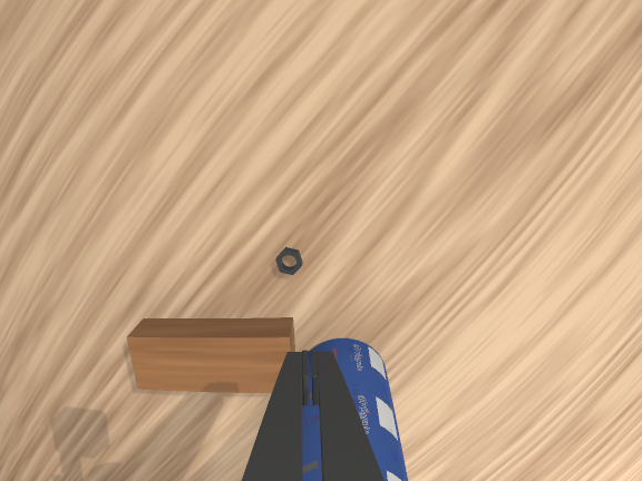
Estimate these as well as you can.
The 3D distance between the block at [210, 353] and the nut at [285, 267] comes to 6.3cm.
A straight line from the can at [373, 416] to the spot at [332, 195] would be 11.7cm long.
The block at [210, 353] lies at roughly 24.8cm from the camera.
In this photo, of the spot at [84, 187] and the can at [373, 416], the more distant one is the spot at [84, 187].
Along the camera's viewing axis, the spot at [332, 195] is 25.3cm out.
